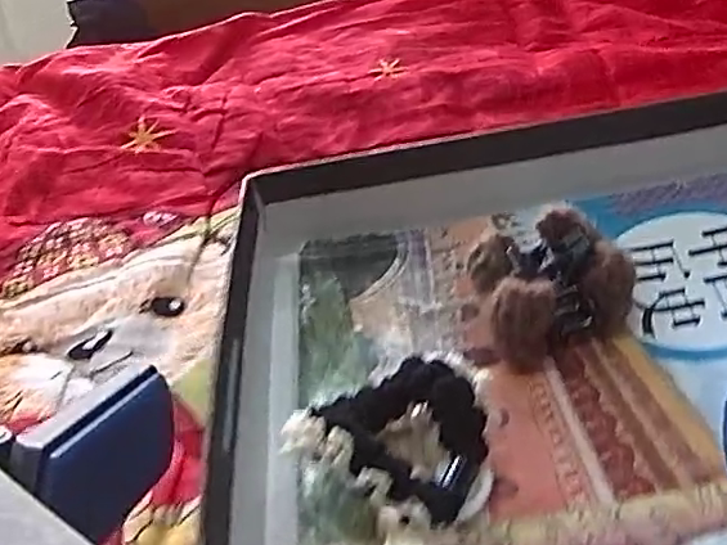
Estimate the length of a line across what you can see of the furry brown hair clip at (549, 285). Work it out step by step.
Actual span ≈ 5.0 cm
Opposite edges: (486, 309), (629, 257)
Span in pixels = √((629 − 486)² + (309 − 257)²) = 152 px
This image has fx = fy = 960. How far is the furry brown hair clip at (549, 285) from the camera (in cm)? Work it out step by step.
Depth = focal length × actual span ÷ span in pixels = 960 × 5.0 ÷ 152 = 31.6 cm
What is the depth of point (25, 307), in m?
0.38
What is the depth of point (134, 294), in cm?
37.1
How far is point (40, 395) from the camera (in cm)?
33.2
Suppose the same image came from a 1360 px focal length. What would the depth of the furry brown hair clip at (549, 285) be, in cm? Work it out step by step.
Depth = focal length × actual span ÷ span in pixels = 1360 × 5.0 ÷ 152 = 44.7 cm
